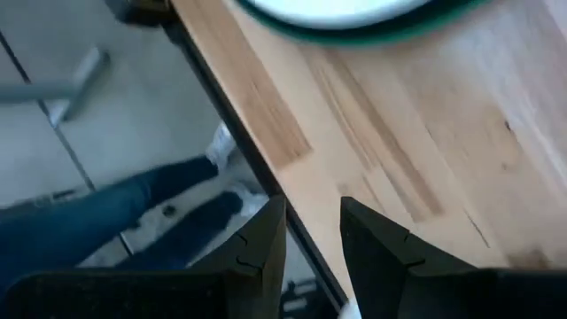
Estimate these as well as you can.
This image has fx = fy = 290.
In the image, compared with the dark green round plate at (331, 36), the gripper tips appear lower.
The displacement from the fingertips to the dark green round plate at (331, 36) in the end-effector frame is 1.7 centimeters right, 6.5 centimeters up and 9.5 centimeters forward.
